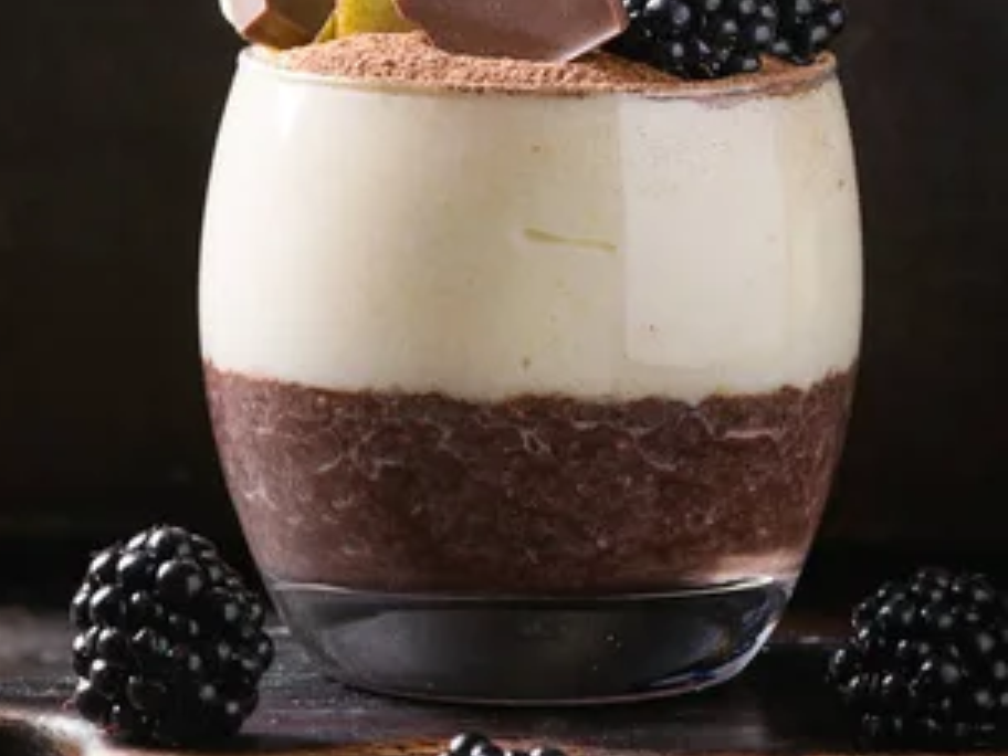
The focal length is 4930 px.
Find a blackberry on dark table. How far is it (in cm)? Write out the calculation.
Pixel: (167, 641)
Endpoints: (147, 532), (187, 744)
Size in pixels = sqrt((187 - 147)^2 + (744 - 532)^2) = 216 px
True size: about 2.6 cm
Distance = focal length * true size / size in pixels = 4930 * 2.6 / 216 = 59.3 cm
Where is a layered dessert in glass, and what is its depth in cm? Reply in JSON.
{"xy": [532, 190], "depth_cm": 59.1}
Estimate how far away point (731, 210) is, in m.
0.597
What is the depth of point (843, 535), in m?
0.747
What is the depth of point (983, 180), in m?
0.736
